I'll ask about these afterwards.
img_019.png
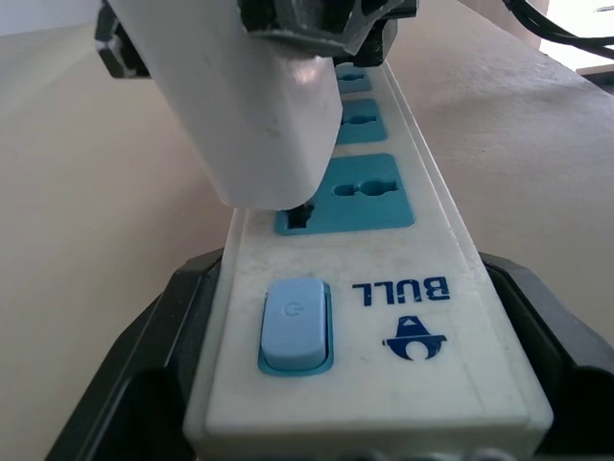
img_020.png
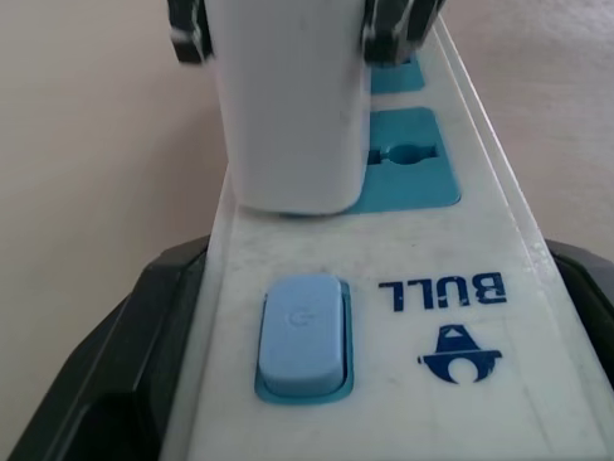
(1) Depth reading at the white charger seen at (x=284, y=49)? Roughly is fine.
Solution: 67mm
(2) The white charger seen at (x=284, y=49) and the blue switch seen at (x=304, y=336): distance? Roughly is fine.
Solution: 39mm
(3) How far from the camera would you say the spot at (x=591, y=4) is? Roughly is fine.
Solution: 217mm
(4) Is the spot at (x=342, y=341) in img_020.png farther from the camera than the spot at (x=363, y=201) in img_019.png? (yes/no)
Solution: no
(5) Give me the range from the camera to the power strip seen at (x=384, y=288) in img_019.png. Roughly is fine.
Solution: 72mm
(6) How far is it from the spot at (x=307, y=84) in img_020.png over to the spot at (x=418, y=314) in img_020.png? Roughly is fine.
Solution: 37mm
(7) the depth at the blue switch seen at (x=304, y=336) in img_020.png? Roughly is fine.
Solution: 66mm
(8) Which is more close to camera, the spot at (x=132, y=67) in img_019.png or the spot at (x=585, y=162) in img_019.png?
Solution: the spot at (x=132, y=67) in img_019.png
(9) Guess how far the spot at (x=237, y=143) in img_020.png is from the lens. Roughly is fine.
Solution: 82mm
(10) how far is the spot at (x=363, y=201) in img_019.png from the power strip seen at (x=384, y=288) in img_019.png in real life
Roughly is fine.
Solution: 27mm
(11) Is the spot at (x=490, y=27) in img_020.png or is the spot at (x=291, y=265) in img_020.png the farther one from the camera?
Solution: the spot at (x=490, y=27) in img_020.png
